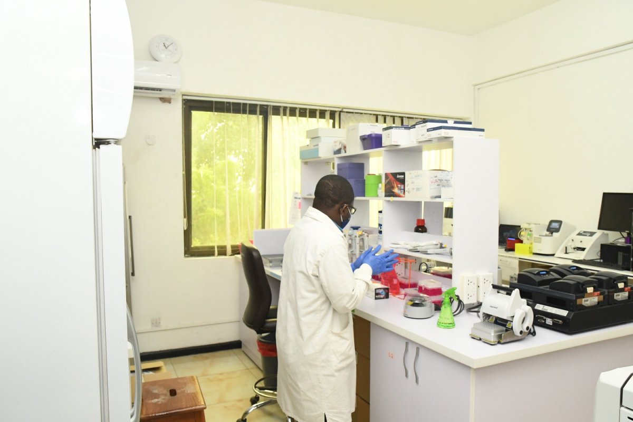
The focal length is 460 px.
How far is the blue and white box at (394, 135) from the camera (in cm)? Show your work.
Endpoints: (381, 136), (410, 136)
Physical size ≈ 17.5 cm
Size in the image = 410 − 381 = 29 px
Distance from the camera = focal length × physical size / size in the image = 460 × 17.5 / 29 = 277.6 cm
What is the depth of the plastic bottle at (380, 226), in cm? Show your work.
Endpoints: (380, 210), (380, 244)
Physical size ≈ 22.7 cm
Size in the image = 244 − 210 = 34 px
Distance from the camera = focal length × physical size / size in the image = 460 × 22.7 / 34 = 307.1 cm
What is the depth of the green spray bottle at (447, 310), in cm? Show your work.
Endpoints: (448, 288), (447, 329)
Physical size ≈ 18.8 cm
Size in the image = √((448 − 447)² + (329 − 288)²) = 41 px
Distance from the camera = focal length × physical size / size in the image = 460 × 18.8 / 41 = 210.9 cm
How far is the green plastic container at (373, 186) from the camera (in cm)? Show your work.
Endpoints: (373, 173), (373, 197)
Physical size ≈ 15.9 cm
Size in the image = 197 − 173 = 24 px
Distance from the camera = focal length × physical size / size in the image = 460 × 15.9 / 24 = 304.8 cm
